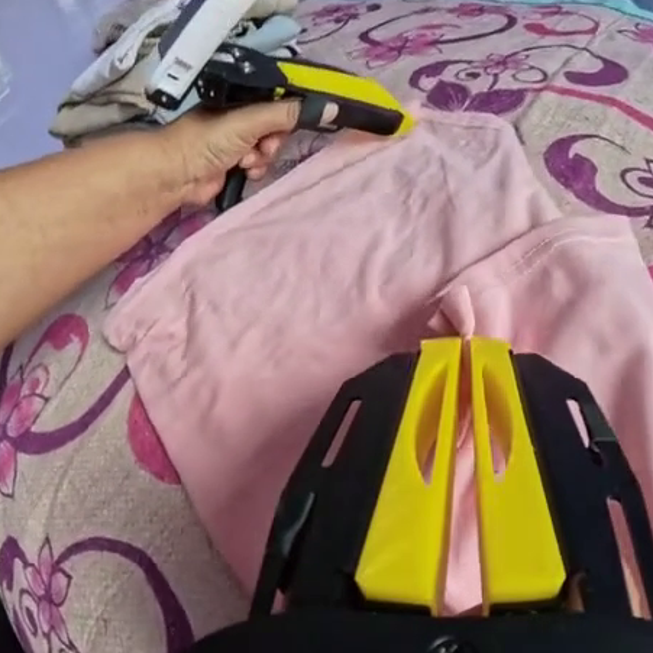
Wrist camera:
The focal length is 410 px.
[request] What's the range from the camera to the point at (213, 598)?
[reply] The depth is 6.8 inches.
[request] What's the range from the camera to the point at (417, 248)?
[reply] The depth is 9.7 inches.
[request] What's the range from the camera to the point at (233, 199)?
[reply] The depth is 13.2 inches.
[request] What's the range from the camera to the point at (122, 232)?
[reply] The depth is 11.5 inches.
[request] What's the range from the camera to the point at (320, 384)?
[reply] The depth is 8.5 inches.
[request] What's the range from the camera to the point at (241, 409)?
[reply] The depth is 9.0 inches.
